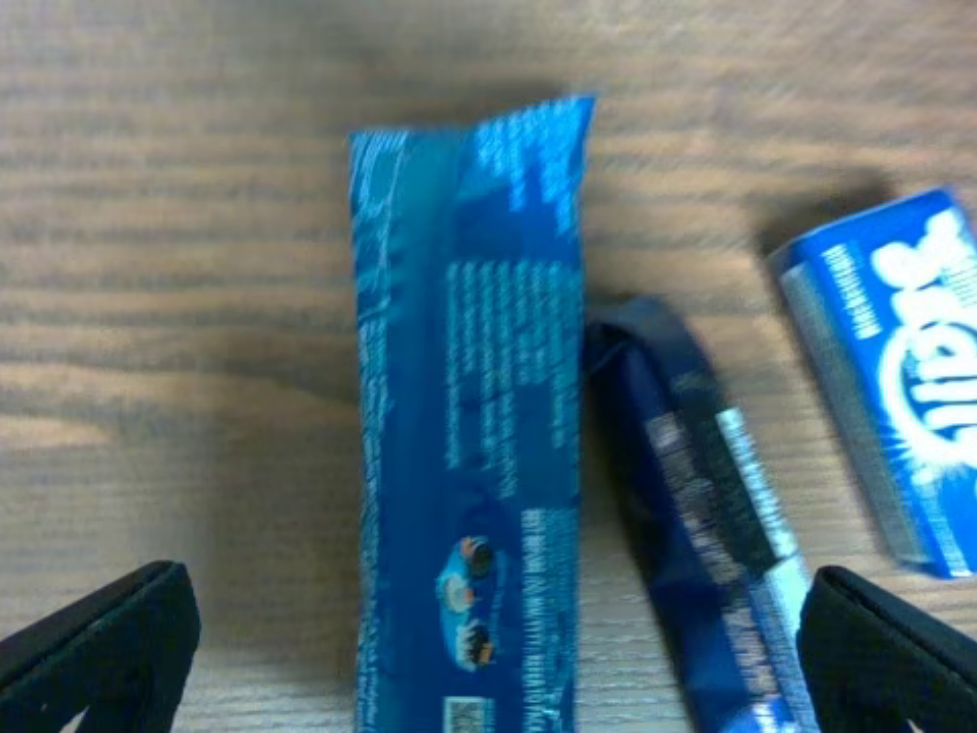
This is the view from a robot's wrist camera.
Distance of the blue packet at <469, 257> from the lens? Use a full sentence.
The blue packet at <469, 257> sits 123mm from the camera.

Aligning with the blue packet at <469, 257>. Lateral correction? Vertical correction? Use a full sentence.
Lining up the fingers on the blue packet at <469, 257> means moving them 4mm left and 36mm up.

